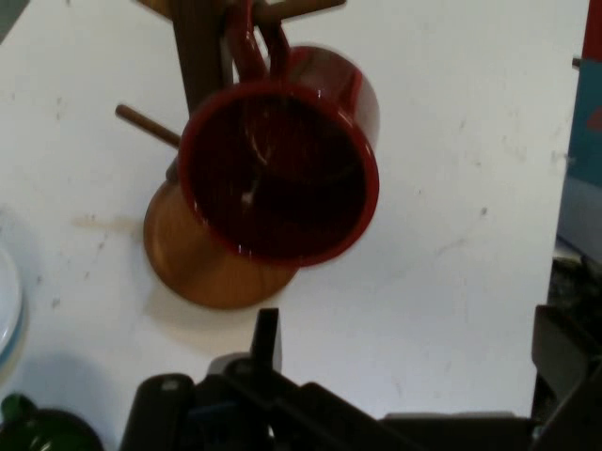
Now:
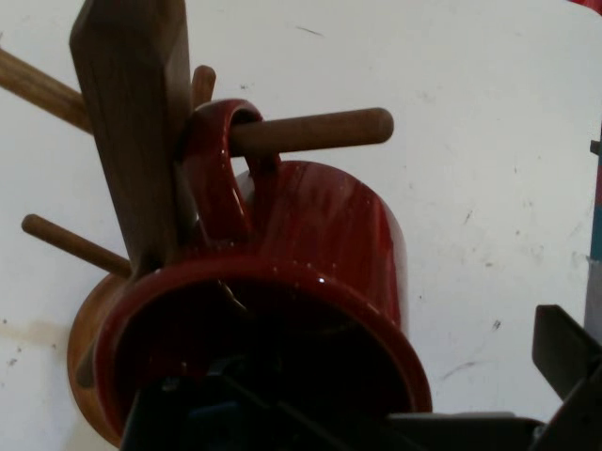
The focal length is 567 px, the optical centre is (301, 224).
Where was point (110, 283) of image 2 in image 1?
[171, 183]
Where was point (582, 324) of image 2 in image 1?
[558, 208]
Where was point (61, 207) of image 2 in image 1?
[128, 131]
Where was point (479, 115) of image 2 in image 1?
[472, 41]
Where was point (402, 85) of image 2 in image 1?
[404, 20]
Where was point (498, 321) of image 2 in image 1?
[484, 208]
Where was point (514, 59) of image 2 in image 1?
out of view
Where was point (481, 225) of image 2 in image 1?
[472, 132]
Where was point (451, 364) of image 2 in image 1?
[445, 241]
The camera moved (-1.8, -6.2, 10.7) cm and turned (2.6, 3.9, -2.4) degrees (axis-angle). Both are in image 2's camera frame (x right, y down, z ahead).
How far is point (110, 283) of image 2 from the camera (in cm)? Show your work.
In image 1: (171, 183)
Lens distortion: small
Without the rotation = (171, 183) rotated by (-2.6, -3.9, 2.4) degrees = (131, 202)
Parallax in y = 202 - 283 = -81 px
Pixels from centre = 202 - 224 = -22 px
Depth = (focal length · move down - pixels from centre · move ahead) / parallax = (567 · (-6.2) - (-22) · 10.7) / (-81) = (-3515.4 - (-235.4)) / (-81) = -3280 / (-81) = 40.5 cm
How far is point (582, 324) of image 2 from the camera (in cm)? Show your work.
In image 1: (558, 208)
Lens distortion: small
Without the rotation = (558, 208) rotated by (-2.6, -3.9, 2.4) degrees = (513, 244)
Parallax in y = 244 - 324 = -80 px
Pixels from centre = 244 - 224 = 20 px
Depth = (focal length · move down - pixels from centre · move ahead) / parallax = (567 · (-6.2) - 20 · 10.7) / (-80) = (-3515.4 - 214) / (-80) = -3729.4 / (-80) = 46.6 cm
